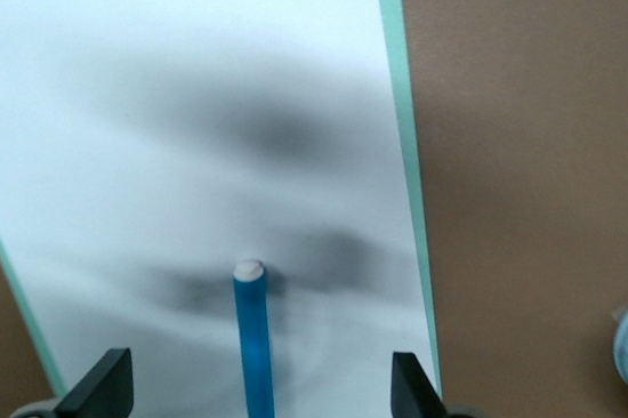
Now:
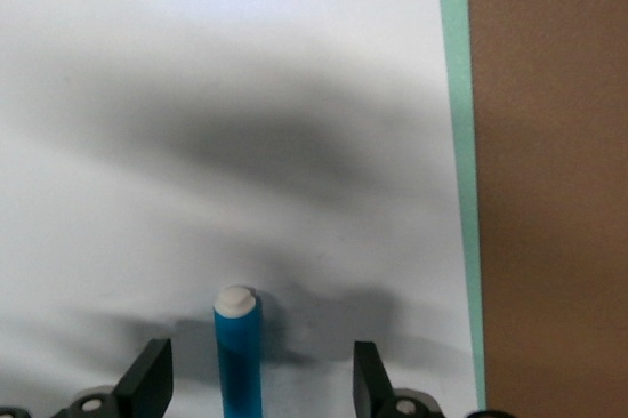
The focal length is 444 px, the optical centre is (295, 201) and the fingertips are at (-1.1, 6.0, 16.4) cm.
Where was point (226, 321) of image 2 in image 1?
[242, 284]
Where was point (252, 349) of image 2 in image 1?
[261, 296]
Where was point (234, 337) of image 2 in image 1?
[247, 293]
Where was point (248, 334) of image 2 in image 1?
[258, 290]
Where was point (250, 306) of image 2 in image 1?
[259, 274]
